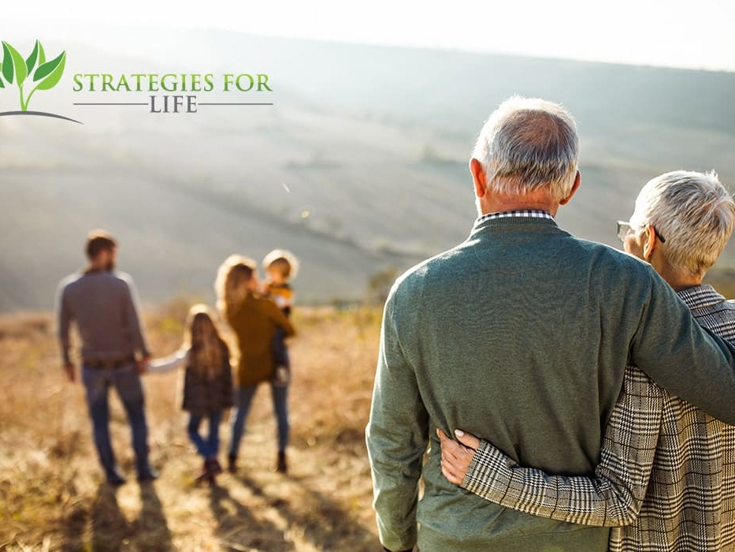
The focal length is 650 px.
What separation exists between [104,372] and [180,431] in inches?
63.1

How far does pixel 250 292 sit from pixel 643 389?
3.07 meters

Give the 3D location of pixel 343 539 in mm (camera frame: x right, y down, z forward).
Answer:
(-125, 1353, 3345)

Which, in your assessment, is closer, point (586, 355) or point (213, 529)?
point (586, 355)

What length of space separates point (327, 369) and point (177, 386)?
2.01 m

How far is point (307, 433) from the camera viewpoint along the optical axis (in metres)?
4.96

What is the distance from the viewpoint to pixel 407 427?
58.9 inches

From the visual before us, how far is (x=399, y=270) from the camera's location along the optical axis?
10.5 meters

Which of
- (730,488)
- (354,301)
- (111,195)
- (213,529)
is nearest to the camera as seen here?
(730,488)

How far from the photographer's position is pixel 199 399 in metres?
4.15

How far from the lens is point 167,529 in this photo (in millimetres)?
3587

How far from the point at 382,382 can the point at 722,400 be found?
27.8 inches

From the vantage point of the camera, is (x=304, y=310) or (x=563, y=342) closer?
(x=563, y=342)

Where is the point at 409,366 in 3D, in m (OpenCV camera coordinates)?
(0.09, 0.20, 1.43)

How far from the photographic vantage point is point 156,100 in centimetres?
328

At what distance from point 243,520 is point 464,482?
2638 mm

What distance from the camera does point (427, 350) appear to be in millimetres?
1378

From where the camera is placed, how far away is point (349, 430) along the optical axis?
4.74 meters

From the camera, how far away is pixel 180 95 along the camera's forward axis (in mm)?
3349

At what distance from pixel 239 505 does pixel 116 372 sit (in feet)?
3.76

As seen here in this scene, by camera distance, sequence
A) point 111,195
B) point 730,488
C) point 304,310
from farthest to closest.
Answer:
point 111,195 → point 304,310 → point 730,488

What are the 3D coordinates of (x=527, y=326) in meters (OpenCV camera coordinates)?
(0.32, 0.10, 1.29)

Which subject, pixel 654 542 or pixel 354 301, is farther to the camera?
pixel 354 301
